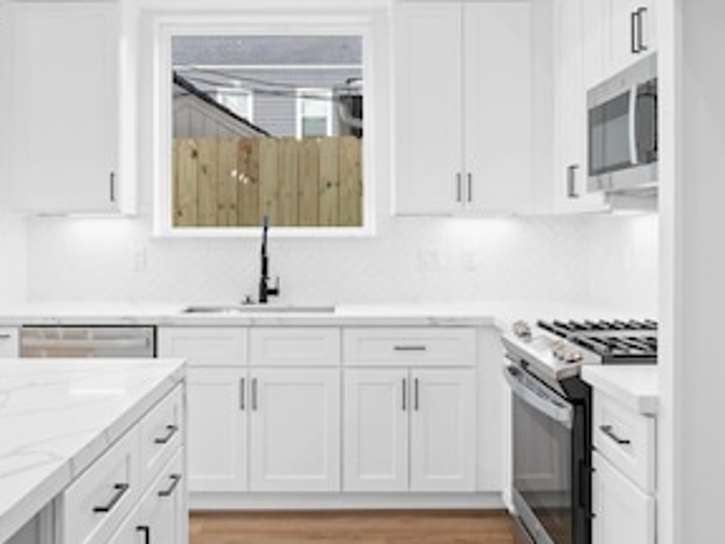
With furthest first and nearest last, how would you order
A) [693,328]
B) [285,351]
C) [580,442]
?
[285,351], [580,442], [693,328]

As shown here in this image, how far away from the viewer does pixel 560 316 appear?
3.78 m

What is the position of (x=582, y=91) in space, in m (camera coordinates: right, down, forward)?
(0.91, -0.75, 3.44)

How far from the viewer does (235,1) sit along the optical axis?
4078mm

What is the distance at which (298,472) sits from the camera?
379cm

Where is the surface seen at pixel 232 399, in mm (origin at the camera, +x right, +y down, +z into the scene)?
(-586, 567, 3767)

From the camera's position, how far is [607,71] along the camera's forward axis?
10.1 feet

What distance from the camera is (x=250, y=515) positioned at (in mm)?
3806

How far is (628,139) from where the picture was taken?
8.24 ft

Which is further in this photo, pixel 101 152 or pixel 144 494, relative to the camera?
pixel 101 152

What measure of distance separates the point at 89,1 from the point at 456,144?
188 centimetres

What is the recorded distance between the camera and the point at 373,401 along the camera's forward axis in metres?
3.79

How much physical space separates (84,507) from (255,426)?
2.30 metres

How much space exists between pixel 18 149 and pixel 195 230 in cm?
96

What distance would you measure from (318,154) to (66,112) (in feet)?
4.25

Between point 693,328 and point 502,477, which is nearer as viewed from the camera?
point 693,328

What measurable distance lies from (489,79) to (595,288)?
118 centimetres

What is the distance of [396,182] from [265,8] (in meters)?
1.16

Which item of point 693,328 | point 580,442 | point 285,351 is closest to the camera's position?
point 693,328

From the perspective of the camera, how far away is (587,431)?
2.36m

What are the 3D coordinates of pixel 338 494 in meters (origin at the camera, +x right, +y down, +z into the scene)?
(-0.11, 1.00, 3.82)

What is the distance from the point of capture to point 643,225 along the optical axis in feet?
11.8
